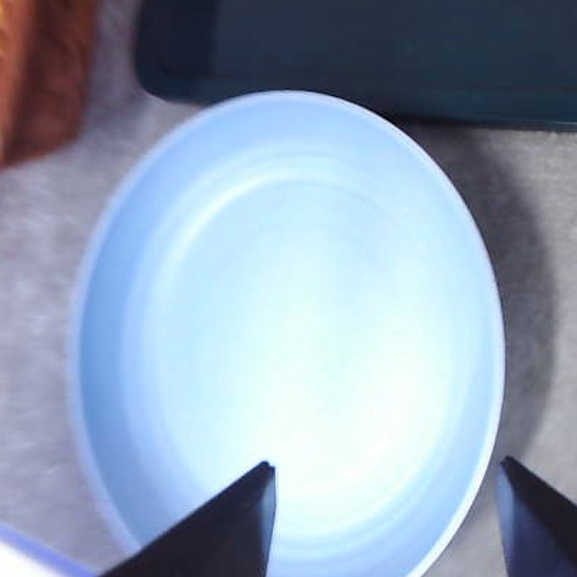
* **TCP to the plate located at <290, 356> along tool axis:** 13.9 cm
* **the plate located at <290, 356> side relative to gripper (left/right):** Left
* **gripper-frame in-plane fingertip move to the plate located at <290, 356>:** Left by 3.9 cm, then down by 3.6 cm
